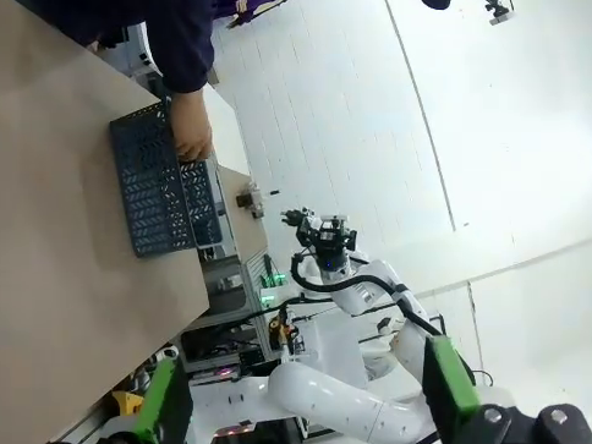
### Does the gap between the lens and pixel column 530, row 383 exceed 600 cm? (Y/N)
N

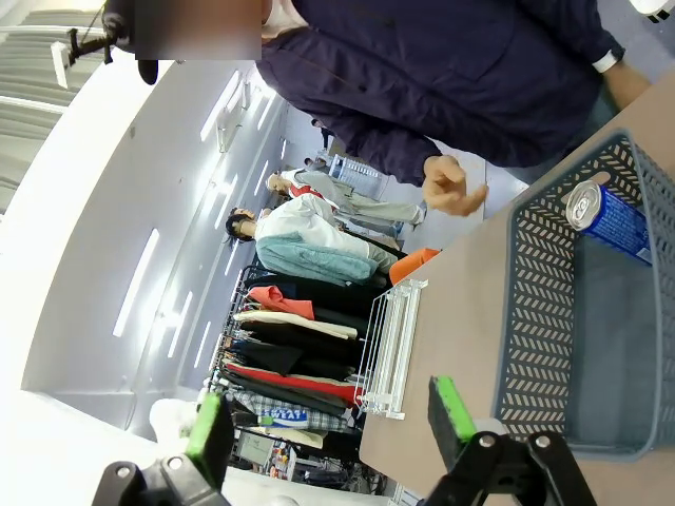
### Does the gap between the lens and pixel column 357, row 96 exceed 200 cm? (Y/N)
N

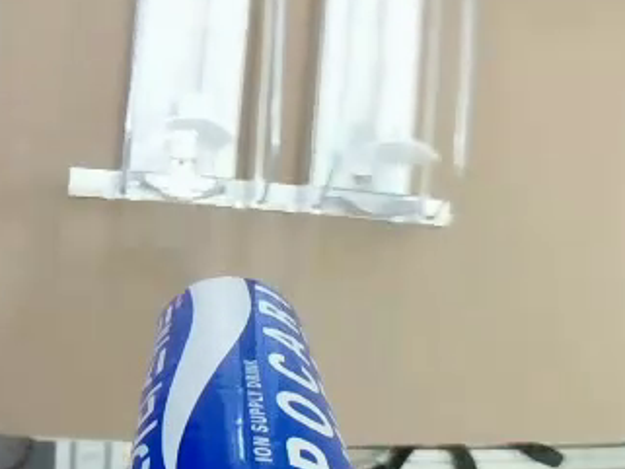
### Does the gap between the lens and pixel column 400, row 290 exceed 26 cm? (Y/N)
Y

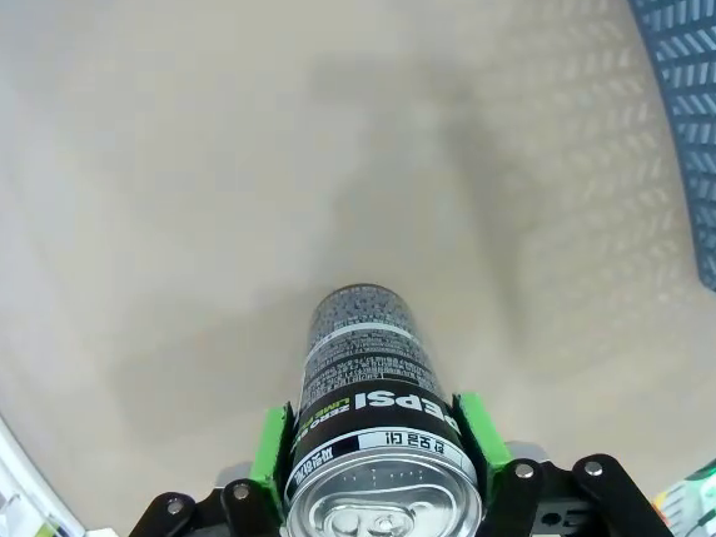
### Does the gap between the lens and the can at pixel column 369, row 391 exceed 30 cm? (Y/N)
N

